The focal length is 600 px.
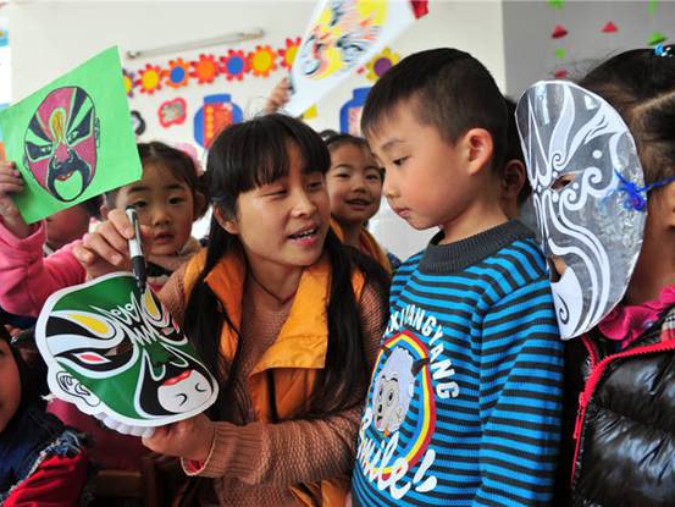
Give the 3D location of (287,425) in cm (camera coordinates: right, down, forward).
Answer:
(-8, 28, 97)

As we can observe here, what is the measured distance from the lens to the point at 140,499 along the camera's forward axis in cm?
105

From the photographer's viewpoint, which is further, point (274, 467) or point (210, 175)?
point (210, 175)

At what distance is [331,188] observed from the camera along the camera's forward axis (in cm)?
173

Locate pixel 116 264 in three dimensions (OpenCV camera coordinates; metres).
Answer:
(-0.34, 0.02, 0.94)

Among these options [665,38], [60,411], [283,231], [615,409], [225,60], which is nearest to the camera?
[615,409]

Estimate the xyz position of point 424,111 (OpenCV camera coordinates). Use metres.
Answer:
(0.12, -0.19, 0.83)

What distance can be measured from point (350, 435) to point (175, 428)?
30 centimetres

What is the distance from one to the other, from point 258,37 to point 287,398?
9.54 feet

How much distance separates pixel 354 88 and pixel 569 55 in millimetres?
1119

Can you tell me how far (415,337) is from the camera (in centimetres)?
85

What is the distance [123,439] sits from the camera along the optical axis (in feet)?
4.29

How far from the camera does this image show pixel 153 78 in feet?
12.1

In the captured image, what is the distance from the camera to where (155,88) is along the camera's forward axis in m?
3.70

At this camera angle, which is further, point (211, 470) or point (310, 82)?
point (310, 82)

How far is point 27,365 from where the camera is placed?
1.11 metres

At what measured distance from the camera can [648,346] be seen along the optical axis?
654 millimetres

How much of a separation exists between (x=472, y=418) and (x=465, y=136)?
374 mm

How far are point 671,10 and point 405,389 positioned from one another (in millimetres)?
2945

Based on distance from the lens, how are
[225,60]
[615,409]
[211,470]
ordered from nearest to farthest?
[615,409], [211,470], [225,60]

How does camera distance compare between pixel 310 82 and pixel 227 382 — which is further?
pixel 310 82

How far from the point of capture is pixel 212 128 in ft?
11.9

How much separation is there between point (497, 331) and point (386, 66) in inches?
106
